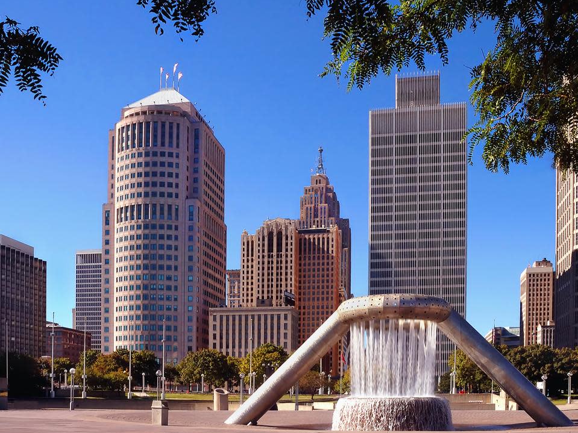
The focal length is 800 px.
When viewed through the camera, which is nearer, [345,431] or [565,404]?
[345,431]

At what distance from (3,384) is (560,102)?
7181 cm

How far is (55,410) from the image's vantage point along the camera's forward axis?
201ft

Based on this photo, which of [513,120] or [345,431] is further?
[345,431]

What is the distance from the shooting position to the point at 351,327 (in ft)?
128

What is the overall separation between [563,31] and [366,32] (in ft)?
6.76

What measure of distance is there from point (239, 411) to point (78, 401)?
35759mm

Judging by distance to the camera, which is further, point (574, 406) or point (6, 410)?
point (574, 406)

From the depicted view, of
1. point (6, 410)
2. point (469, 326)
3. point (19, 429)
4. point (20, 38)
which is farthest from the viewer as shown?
point (6, 410)

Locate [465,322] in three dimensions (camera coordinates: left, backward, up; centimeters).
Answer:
(-840, -3804, -505)

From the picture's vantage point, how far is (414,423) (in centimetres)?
3576

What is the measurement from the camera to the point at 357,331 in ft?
128

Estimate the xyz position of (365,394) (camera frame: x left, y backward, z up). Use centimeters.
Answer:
(-393, -4102, -917)

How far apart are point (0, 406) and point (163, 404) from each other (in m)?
32.3

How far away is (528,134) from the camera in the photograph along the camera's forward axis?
928 cm

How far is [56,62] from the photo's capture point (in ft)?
23.9

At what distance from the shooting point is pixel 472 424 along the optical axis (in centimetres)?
4548

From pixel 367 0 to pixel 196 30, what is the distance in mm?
1544

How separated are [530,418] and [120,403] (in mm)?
39820

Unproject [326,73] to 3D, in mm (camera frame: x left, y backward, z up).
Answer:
(-417, -8929, 1603)

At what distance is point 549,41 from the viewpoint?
8.30m

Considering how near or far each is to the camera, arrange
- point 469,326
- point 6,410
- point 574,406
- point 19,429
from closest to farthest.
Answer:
point 19,429, point 469,326, point 6,410, point 574,406

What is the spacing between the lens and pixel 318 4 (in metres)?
6.90
